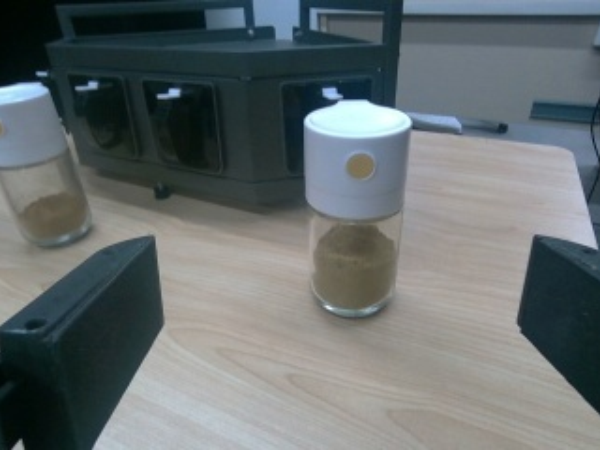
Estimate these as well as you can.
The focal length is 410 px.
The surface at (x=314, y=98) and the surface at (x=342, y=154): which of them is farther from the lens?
surface at (x=314, y=98)
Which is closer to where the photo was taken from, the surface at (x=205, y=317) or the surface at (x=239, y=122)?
surface at (x=205, y=317)
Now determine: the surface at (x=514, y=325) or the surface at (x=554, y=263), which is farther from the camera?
surface at (x=514, y=325)
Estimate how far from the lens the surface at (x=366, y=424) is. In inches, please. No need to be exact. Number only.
8
